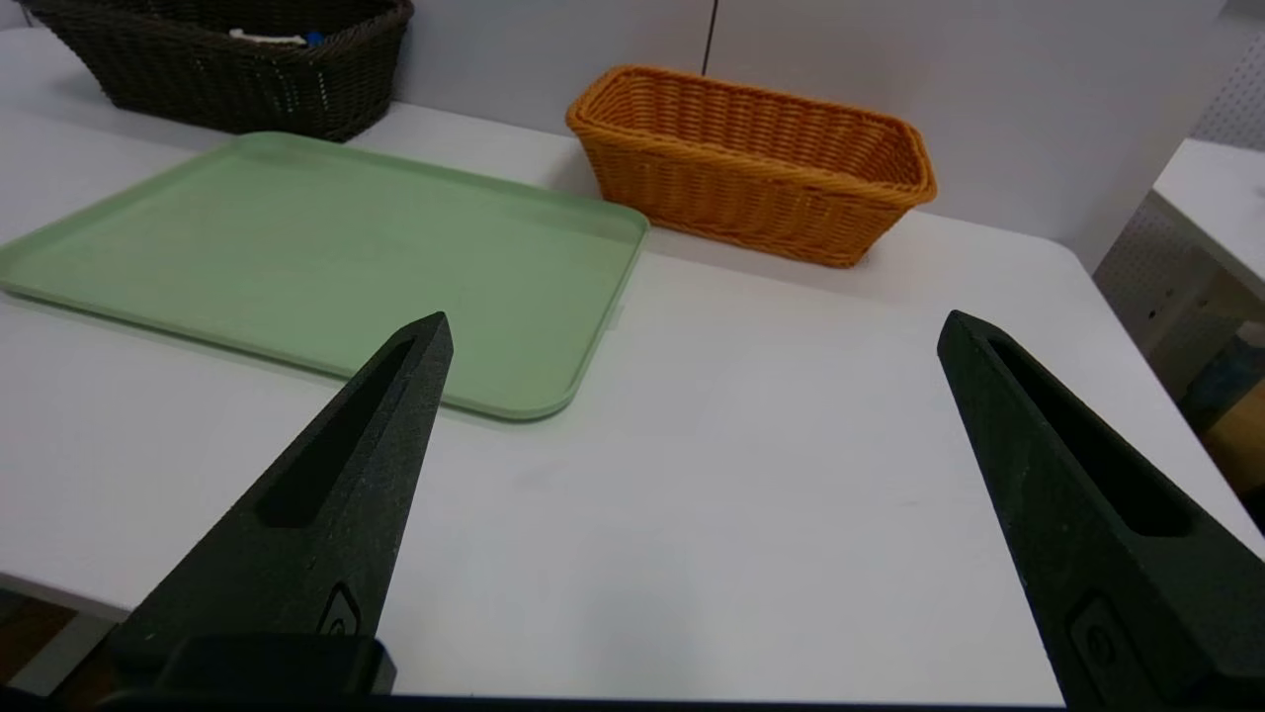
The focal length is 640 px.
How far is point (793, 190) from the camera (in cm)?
48.1
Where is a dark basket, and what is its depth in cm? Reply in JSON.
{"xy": [178, 72], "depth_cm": 55.4}
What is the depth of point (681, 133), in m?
0.647
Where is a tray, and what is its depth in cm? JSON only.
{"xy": [279, 250], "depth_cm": 45.2}
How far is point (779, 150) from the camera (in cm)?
63.6
